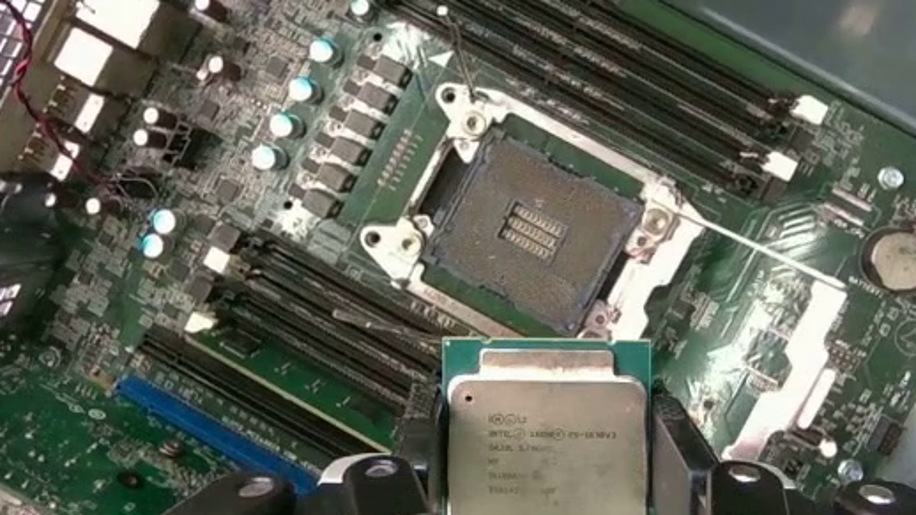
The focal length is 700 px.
A gripper closing on the open dark square socket needs an opening of about 0.059 m.
The open dark square socket appears at a camera distance of 0.242 m.
The cpu sits 0.150 m from the camera.
